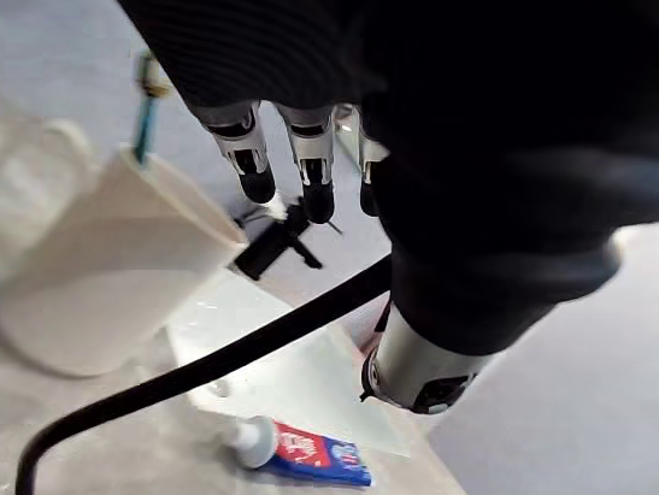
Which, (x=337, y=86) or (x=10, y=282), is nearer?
(x=337, y=86)

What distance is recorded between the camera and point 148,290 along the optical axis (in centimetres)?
19.7

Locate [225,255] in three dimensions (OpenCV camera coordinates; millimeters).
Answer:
(-60, 5, 216)

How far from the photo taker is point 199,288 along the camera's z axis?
22.1 cm

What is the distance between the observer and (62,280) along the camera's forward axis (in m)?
0.18

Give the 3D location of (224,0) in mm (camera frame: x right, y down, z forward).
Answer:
(-18, -42, 65)

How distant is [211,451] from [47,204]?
24.5 cm

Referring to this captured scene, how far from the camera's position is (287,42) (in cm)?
7.0

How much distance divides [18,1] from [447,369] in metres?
0.53

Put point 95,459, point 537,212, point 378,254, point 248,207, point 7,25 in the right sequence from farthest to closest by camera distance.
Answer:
1. point 378,254
2. point 248,207
3. point 7,25
4. point 95,459
5. point 537,212

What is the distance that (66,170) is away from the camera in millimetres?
404

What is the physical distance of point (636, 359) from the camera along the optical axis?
950mm

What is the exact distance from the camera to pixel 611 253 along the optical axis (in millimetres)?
60

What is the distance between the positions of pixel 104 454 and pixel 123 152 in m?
0.15

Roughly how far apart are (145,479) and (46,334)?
8.6 centimetres

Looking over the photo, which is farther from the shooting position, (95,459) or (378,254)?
(378,254)

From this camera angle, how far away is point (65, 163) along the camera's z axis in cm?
41.5

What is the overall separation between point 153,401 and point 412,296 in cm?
8.6

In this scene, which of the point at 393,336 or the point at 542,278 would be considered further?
the point at 393,336

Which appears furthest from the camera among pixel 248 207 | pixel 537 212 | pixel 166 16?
pixel 248 207

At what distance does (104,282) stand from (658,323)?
4.318ft

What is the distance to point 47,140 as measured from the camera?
16.67 inches

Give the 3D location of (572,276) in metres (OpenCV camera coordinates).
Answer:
(0.042, 0.005, 0.058)
